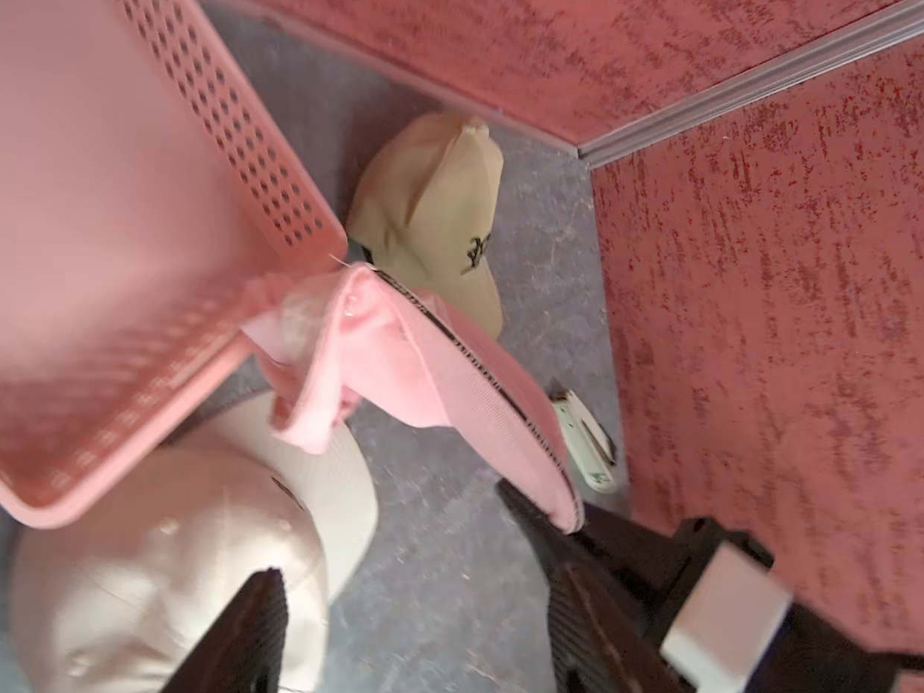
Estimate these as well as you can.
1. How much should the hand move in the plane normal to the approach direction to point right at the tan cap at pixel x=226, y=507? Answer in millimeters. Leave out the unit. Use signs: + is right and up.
-108, -136
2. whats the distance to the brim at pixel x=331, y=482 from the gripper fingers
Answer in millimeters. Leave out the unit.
367
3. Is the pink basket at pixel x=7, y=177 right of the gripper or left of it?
left
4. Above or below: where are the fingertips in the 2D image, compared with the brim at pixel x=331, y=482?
below
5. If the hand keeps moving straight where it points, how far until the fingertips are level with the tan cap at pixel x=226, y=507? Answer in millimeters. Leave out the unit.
145
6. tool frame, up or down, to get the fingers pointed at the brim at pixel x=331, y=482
down
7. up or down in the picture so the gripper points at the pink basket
up
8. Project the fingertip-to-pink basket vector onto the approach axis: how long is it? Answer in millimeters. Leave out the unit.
258
